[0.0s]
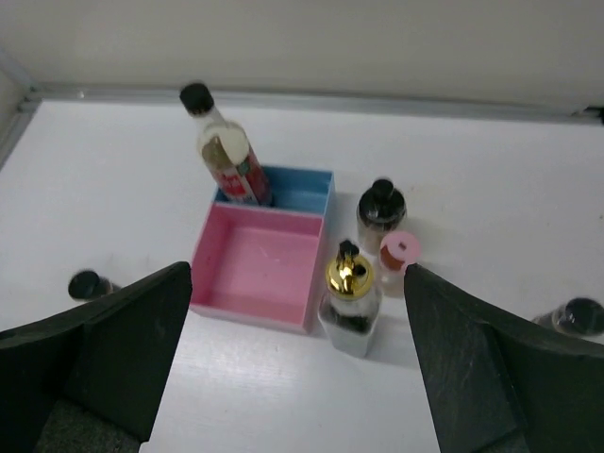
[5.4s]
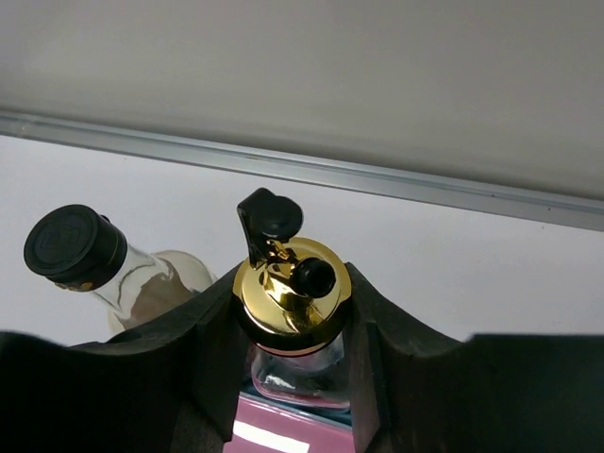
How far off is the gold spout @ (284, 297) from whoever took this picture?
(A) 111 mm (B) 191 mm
(A)
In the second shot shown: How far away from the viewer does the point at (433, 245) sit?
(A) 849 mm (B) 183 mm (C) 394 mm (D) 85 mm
(C)
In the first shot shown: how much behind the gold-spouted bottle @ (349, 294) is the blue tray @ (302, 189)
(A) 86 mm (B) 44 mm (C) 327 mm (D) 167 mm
(C)
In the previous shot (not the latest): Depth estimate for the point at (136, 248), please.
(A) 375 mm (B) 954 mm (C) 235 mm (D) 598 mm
(D)
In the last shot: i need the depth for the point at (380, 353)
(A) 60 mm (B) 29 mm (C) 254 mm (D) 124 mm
(A)
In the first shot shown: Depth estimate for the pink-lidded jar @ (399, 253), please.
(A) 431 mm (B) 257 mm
(A)
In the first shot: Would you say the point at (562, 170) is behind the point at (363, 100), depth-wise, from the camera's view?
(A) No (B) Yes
(A)
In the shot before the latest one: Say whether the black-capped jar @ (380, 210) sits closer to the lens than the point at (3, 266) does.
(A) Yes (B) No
(A)
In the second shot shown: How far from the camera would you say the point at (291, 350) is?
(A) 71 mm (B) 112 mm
(B)
